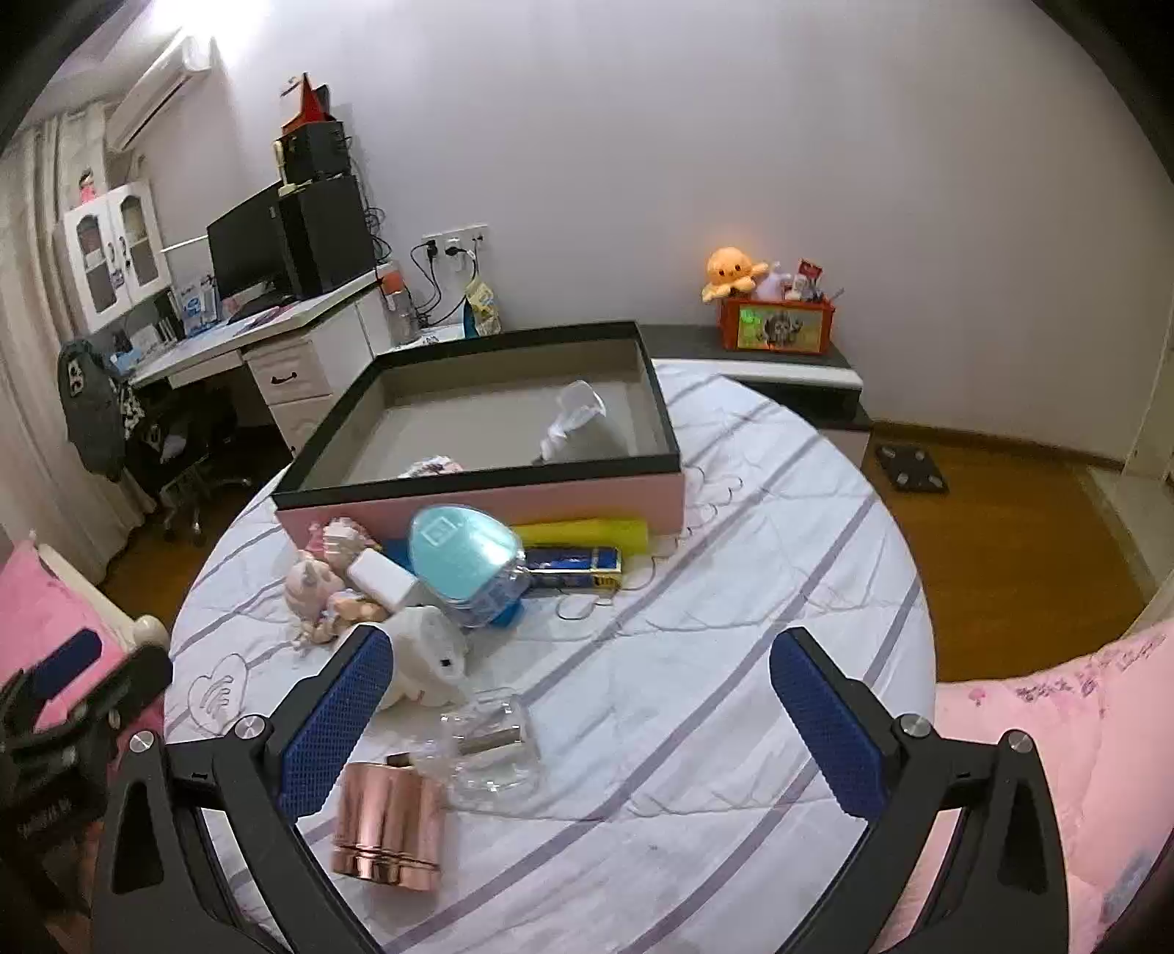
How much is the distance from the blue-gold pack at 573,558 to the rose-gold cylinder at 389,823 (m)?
0.171 meters
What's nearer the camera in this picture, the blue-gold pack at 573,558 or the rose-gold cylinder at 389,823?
the rose-gold cylinder
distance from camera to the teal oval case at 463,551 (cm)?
22.5 centimeters
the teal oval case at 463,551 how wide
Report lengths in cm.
5.1 centimeters
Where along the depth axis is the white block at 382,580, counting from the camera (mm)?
229 millimeters
